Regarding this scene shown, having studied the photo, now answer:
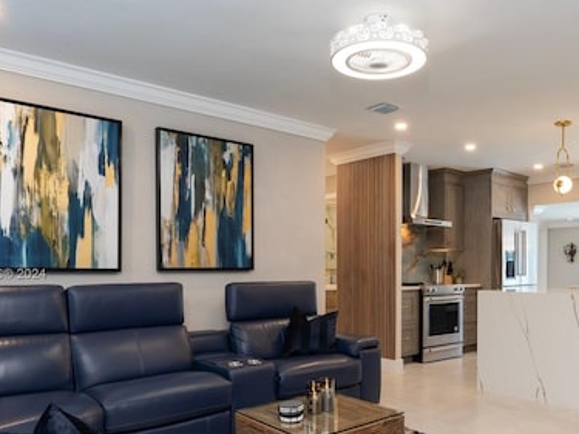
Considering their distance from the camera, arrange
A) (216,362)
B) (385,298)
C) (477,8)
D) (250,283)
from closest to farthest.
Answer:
(477,8) → (216,362) → (250,283) → (385,298)

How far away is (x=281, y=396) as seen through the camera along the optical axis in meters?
3.49

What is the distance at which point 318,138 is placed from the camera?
5.26m

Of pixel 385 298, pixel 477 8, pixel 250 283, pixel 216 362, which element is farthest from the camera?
pixel 385 298

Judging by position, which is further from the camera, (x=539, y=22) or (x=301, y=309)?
(x=301, y=309)

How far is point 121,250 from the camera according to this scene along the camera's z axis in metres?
3.98

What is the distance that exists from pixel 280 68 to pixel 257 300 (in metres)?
1.86

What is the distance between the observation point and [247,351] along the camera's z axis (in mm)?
3966

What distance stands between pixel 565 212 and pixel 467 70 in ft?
18.1

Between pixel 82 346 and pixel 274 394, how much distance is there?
1.31 meters

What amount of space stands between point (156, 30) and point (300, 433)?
248 centimetres

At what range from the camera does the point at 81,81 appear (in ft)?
13.0

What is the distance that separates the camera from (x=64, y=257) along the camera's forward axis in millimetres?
3715

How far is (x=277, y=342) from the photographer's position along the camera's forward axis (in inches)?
162

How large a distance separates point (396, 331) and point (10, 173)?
3.97 m

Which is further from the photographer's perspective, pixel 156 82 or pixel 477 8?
pixel 156 82

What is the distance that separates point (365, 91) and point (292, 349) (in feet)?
7.21

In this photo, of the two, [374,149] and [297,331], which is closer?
[297,331]

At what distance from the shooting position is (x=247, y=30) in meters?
3.15

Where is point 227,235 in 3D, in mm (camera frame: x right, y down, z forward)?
(-530, 182, 4475)

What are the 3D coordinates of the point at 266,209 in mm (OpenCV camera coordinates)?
(-203, -56, 4823)

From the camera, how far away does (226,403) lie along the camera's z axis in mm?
3206

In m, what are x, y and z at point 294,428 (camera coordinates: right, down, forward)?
(0.02, 1.06, 2.36)
